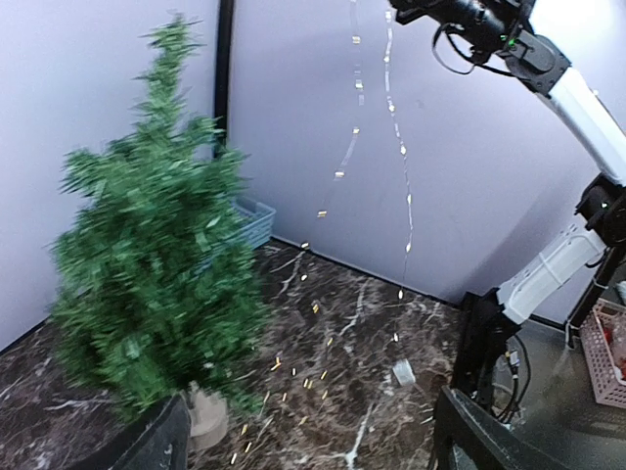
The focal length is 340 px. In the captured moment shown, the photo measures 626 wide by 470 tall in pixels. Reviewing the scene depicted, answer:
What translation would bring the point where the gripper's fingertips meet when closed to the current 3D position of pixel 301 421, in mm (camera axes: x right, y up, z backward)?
(-7, -219, -354)

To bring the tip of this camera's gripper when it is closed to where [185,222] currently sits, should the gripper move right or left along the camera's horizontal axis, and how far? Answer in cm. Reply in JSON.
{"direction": "left", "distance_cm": 8.7}

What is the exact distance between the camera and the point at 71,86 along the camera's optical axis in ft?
1.51

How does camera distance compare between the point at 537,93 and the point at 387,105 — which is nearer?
the point at 537,93

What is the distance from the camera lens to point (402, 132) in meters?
0.66

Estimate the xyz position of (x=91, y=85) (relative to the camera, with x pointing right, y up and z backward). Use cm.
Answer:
(-39.8, 28.1, -49.5)

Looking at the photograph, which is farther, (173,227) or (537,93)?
(537,93)

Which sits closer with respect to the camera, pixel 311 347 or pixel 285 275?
pixel 311 347

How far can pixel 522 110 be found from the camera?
1.702 feet

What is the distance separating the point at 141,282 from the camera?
21.4 cm

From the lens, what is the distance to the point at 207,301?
0.26 m

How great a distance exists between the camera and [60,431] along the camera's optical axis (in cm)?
34.9

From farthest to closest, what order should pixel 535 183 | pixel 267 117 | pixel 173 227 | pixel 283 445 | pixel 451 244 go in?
1. pixel 267 117
2. pixel 451 244
3. pixel 535 183
4. pixel 283 445
5. pixel 173 227

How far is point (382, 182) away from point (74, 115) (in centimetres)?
65.2

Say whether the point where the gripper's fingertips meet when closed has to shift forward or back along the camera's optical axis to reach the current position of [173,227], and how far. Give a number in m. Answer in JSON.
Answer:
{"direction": "forward", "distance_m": 0.135}

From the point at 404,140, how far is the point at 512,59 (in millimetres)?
364

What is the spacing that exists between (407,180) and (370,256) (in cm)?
22.2

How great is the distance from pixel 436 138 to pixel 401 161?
0.09 m

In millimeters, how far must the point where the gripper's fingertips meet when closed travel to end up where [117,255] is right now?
178

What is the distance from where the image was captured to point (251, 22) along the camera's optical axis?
69.7 centimetres

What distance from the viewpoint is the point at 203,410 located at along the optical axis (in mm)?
391

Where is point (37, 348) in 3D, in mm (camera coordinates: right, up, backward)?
(-492, -205, -458)

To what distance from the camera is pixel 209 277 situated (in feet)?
0.86

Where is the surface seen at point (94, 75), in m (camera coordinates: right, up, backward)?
(-0.393, 0.299, -0.492)

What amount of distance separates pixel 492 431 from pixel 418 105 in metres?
0.66

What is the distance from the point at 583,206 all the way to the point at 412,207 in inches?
15.28

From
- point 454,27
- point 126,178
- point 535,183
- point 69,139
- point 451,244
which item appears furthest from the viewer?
point 451,244
